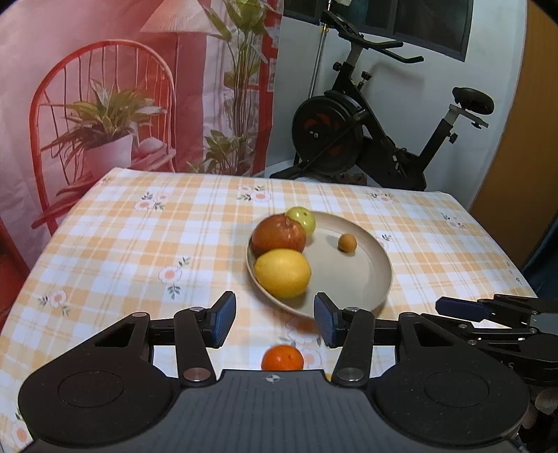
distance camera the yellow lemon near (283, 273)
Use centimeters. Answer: around 27.2 centimeters
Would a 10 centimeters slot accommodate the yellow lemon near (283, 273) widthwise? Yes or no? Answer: yes
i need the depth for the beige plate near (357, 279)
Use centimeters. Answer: around 33.6 centimeters
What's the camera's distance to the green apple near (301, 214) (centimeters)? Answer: around 36.3 centimeters
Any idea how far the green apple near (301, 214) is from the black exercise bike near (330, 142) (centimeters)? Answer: around 115.0 centimeters
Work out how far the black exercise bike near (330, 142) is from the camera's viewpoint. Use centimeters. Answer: around 136.4 centimeters
